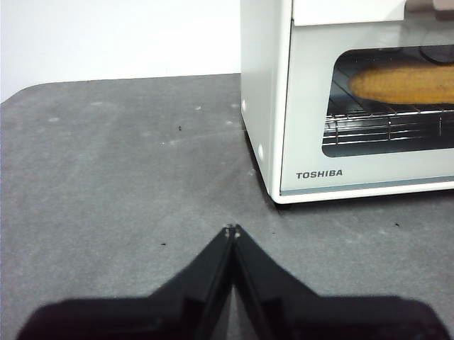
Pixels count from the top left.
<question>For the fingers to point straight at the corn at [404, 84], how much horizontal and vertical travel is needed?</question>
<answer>I'd say 0.126m to the right and 0.047m up.</answer>
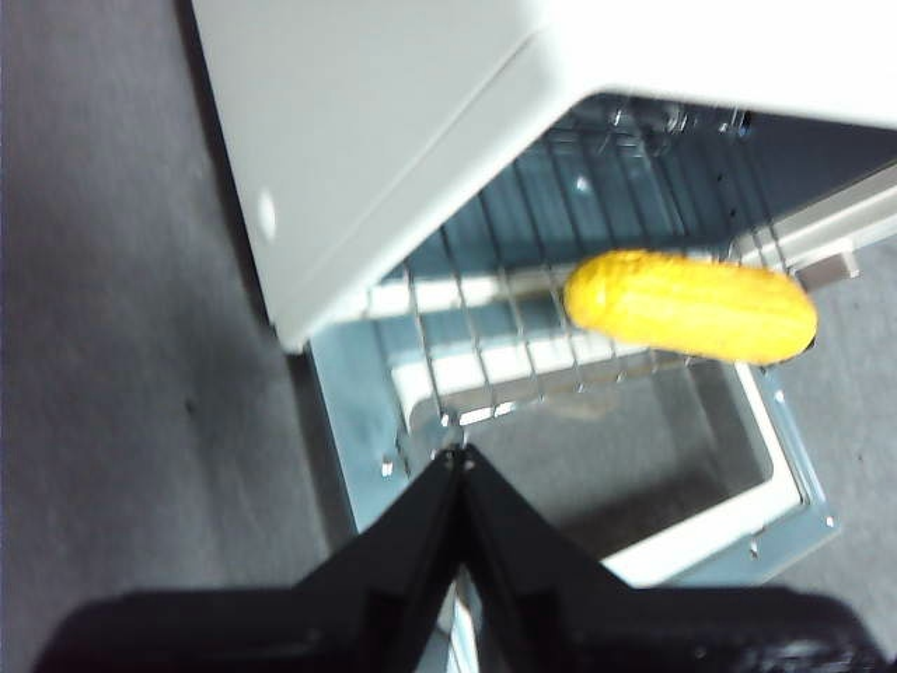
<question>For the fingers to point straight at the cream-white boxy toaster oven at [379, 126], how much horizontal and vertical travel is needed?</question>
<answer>I'd say 0.020m to the left and 0.065m up.</answer>
